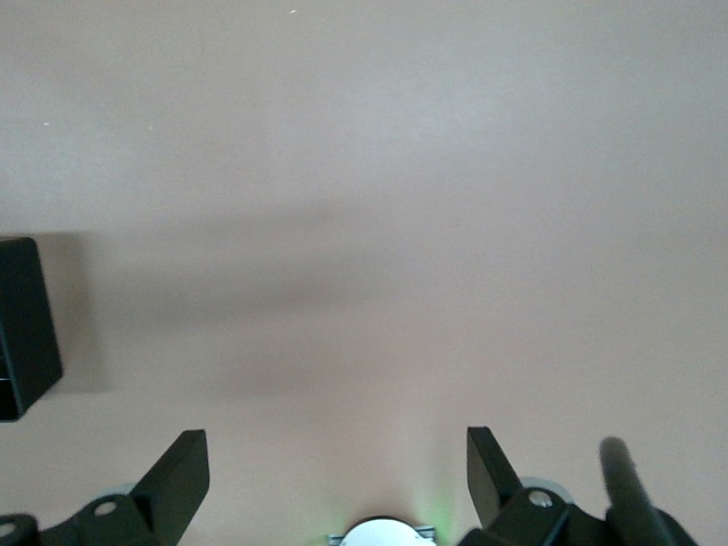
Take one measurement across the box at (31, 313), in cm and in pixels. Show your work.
Physical size ≈ 23.1 cm
Opposite edges: (31, 238), (31, 405)
Apparent size = 405 − 238 = 167 px
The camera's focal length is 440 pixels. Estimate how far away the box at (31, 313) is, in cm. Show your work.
Distance = focal length × physical size ÷ apparent size = 440 × 23.1 ÷ 167 = 60.9 cm
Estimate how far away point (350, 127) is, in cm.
58.8
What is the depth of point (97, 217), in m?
0.616
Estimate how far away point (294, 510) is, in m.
0.746
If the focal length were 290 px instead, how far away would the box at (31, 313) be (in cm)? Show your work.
Distance = focal length × physical size ÷ apparent size = 290 × 23.1 ÷ 167 = 40.1 cm
